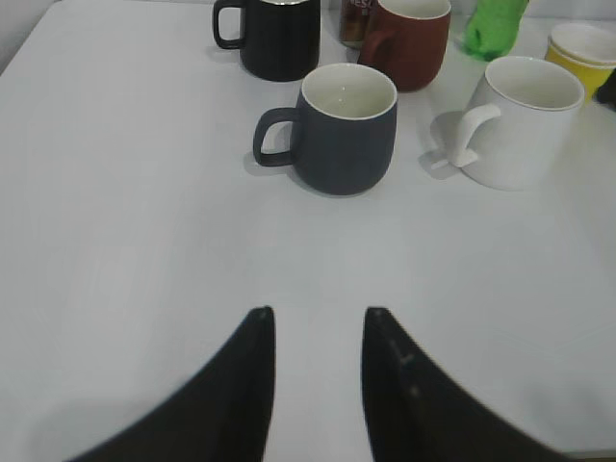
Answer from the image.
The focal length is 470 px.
**Give the depth of the point at <382, 125> relative to the camera.**
360 mm

**the point at <12, 363> further from lens than the charcoal-black mug at <343, 126>
(yes/no)
(Use 'n/a' if it's out of view.)**
no

**How far is the point at <454, 155> from where the picture was taken?**
410 mm

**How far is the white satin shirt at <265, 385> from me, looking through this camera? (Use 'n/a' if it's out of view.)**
n/a

